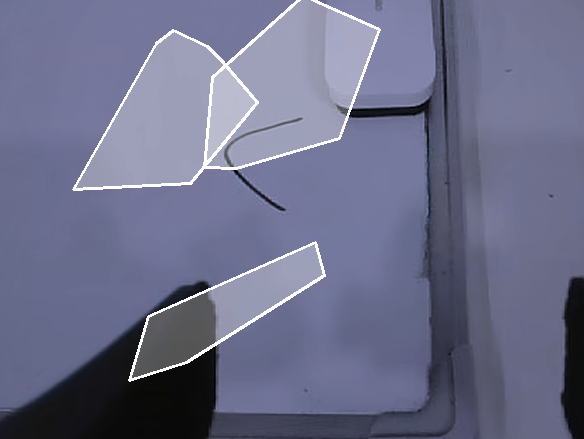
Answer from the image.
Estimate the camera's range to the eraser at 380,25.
~0.391 m
